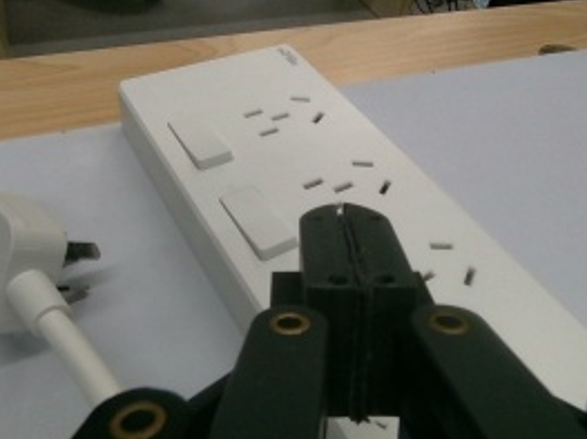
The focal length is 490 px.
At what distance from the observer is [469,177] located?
0.226m

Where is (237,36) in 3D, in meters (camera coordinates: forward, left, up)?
(0.321, 0.037, 0.122)

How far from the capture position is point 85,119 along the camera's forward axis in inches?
9.89

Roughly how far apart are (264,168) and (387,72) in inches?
6.84

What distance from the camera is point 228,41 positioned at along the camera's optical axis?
1.032ft

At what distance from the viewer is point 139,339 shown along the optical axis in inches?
6.12

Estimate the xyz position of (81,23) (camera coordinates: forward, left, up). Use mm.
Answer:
(1492, 660, 611)

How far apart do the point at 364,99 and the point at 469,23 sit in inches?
7.01

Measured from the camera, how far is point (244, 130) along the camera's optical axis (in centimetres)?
19.1

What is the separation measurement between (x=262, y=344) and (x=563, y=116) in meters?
0.265

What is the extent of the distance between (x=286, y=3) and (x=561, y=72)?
1590 mm

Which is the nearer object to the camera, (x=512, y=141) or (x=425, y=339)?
(x=425, y=339)

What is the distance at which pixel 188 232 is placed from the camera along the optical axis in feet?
0.581

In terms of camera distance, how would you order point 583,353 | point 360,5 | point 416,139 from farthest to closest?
point 360,5, point 416,139, point 583,353

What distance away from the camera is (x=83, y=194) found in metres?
0.192

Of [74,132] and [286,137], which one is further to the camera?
[74,132]

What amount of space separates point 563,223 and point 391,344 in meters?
0.172

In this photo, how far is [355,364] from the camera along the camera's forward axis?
7.8 centimetres

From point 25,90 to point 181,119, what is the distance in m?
0.130

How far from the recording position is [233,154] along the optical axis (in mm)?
181

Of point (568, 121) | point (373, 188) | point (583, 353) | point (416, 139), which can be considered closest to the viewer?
point (583, 353)

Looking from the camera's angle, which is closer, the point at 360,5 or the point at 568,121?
the point at 568,121

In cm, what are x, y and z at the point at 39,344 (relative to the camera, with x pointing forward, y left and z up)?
(15.0, 8.0, -3.9)
